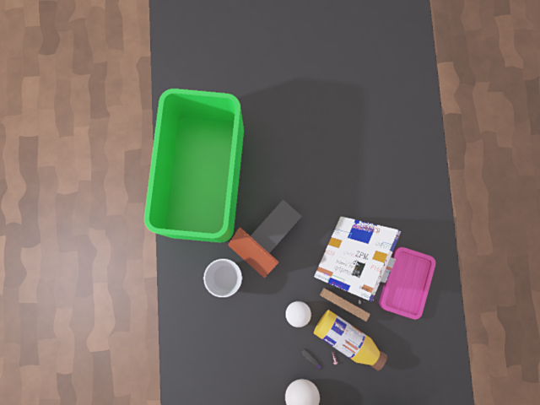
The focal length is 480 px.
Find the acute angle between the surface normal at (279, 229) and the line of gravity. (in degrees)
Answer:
About 0 deg.
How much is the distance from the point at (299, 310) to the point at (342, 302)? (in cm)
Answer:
About 7.7 cm.
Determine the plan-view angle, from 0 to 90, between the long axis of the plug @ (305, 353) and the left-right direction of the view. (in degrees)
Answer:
About 45 deg.
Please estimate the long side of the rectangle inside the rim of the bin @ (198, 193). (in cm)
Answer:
About 21.5 cm.
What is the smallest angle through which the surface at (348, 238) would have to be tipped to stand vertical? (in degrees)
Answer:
About 35 deg.
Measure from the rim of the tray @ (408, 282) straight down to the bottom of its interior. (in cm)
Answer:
About 0.8 cm.
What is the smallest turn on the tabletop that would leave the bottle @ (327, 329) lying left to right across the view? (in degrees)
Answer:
About 34 deg.
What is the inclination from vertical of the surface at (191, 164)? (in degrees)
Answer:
About 90 deg.
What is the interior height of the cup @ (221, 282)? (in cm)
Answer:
About 4.8 cm.
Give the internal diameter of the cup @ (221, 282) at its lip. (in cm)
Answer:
About 5.9 cm.
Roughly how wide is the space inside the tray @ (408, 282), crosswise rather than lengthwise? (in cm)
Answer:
About 5.9 cm.
